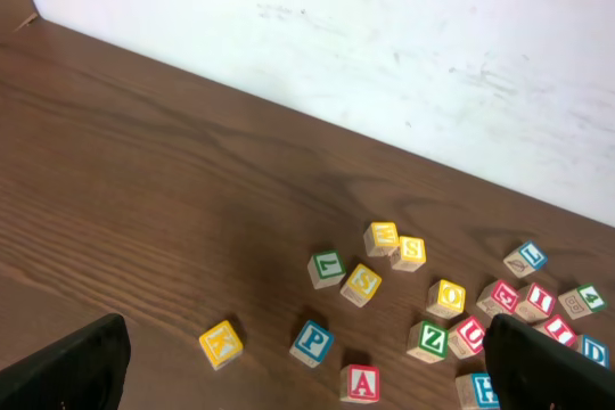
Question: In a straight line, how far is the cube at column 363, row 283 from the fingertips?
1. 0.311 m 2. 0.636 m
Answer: 1.

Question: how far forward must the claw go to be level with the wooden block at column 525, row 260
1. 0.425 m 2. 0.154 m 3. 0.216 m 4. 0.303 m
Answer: 4.

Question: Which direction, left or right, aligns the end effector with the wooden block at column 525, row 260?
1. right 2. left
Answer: 1.

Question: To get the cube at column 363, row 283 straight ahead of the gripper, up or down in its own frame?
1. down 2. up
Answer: 1.

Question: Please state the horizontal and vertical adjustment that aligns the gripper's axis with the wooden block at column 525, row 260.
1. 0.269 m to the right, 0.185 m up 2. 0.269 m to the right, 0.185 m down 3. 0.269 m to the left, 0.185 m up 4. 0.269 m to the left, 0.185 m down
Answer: 2.

